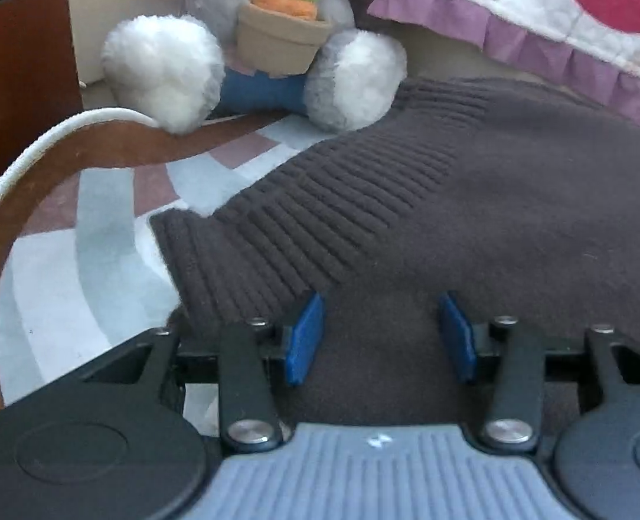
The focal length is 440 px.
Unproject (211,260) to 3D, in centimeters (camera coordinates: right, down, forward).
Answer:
(-4.0, 0.1, 15.9)

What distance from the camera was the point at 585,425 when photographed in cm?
5.9

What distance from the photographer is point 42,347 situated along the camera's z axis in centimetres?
23.3

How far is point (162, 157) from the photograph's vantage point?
1.289 feet

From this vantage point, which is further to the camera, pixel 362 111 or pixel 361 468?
pixel 362 111

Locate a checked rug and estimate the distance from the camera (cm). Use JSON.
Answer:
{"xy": [71, 250], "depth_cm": 26.6}

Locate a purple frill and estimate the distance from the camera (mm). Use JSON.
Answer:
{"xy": [529, 45], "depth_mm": 409}

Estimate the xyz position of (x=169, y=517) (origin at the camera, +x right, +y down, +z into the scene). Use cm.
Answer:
(-2.1, 3.5, 5.0)

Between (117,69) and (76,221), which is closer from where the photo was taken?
(76,221)

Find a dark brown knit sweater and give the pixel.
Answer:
[520,215]

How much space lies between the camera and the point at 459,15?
14.96 inches

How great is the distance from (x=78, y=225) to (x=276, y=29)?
0.857ft

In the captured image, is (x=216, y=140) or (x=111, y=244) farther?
(x=216, y=140)

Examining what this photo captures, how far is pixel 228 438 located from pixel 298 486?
1.6cm

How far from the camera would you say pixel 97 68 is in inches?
18.19

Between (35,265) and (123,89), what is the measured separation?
205mm

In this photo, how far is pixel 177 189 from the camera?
1.285 ft

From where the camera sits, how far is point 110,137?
27.6 centimetres

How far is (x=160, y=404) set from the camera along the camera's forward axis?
7.3cm

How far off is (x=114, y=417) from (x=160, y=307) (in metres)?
0.236
